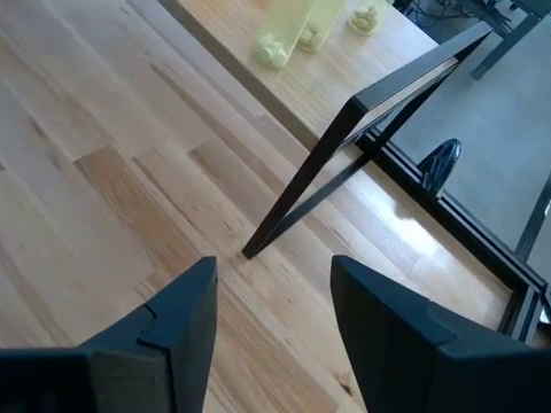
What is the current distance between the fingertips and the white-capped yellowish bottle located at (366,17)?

24.1 centimetres

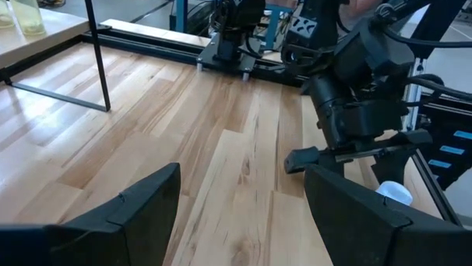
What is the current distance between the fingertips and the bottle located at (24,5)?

30.8 centimetres

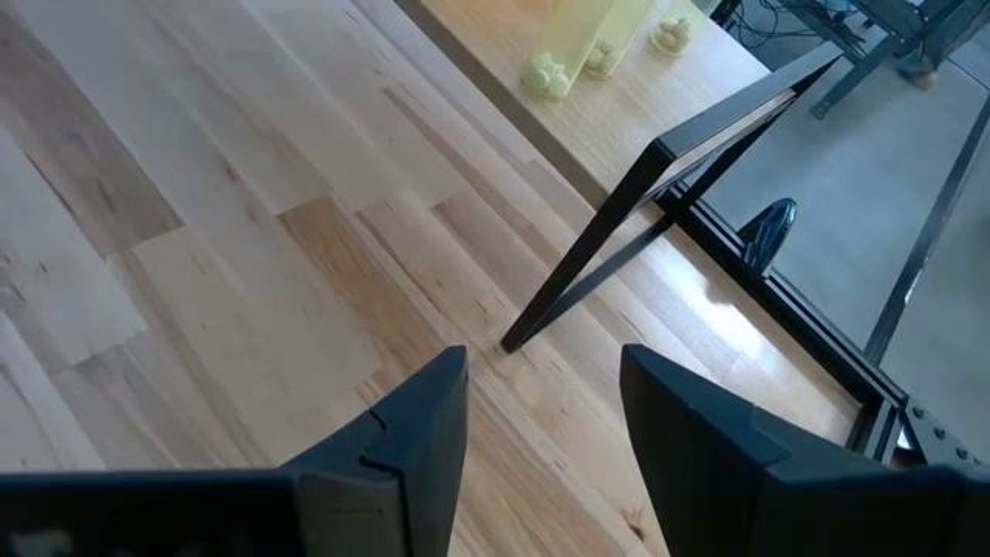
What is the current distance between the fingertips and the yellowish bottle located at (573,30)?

20.4 centimetres

